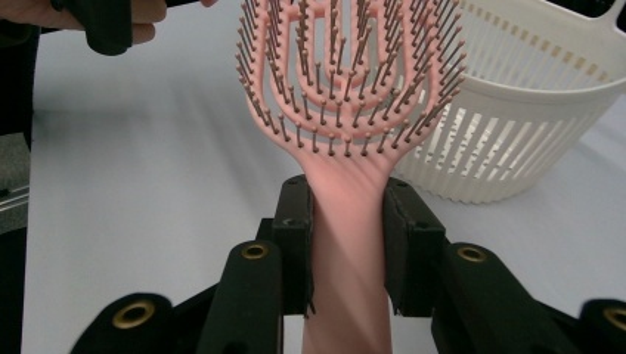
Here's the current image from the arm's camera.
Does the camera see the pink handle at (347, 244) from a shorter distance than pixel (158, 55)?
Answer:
Yes
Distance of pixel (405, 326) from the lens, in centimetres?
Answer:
It's about 17.8 centimetres away.
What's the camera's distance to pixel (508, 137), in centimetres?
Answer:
The depth is 17.1 centimetres.
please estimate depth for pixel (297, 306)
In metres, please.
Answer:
Roughly 0.075 metres from the viewpoint.
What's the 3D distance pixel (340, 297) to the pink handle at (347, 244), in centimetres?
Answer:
1.4 centimetres or so.
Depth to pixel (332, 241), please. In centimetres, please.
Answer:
I'd estimate 8.6 centimetres.
